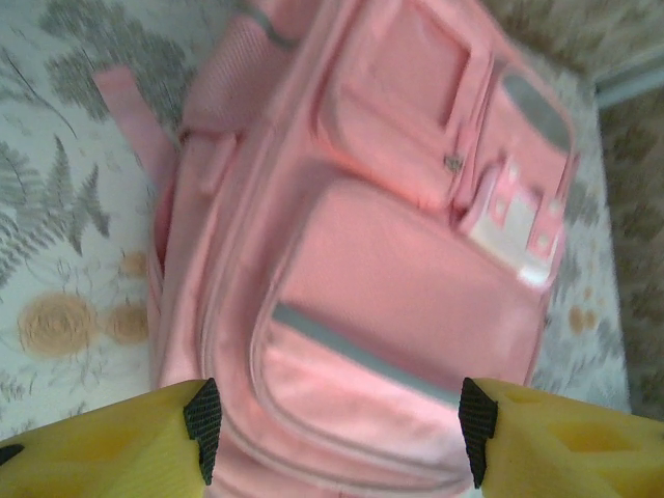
[request] Distance of the point at (29, 222) from the lens? Round it. Don't use digits.
[reply] ten inches
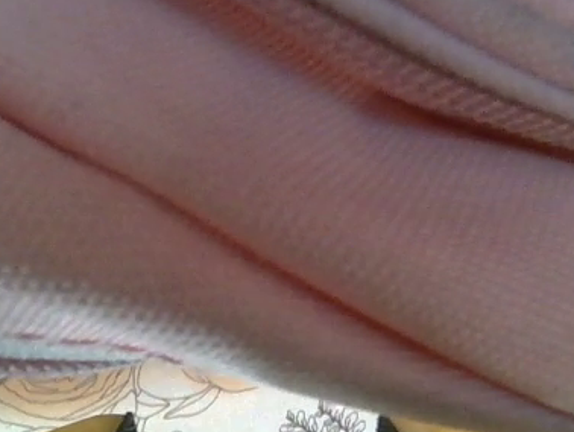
[request] Distance of the point at (140, 390) from the lens? Round it. Don't use digits.
[reply] five inches
